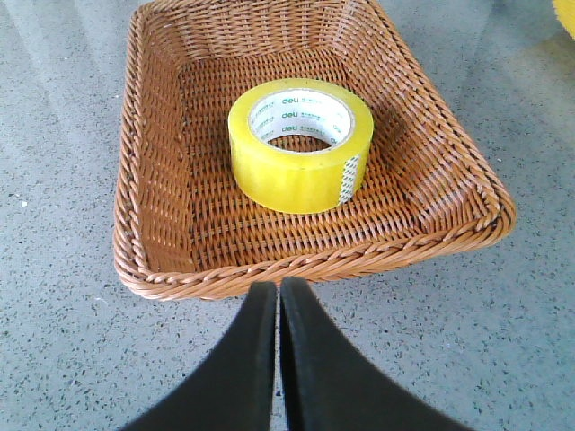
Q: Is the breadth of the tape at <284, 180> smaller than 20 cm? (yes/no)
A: Yes.
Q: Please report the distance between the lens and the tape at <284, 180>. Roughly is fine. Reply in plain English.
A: That's 31 cm.
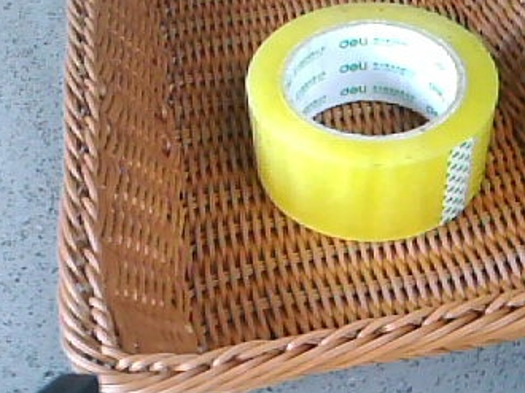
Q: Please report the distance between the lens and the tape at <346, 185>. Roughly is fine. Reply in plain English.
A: That's 31 cm.
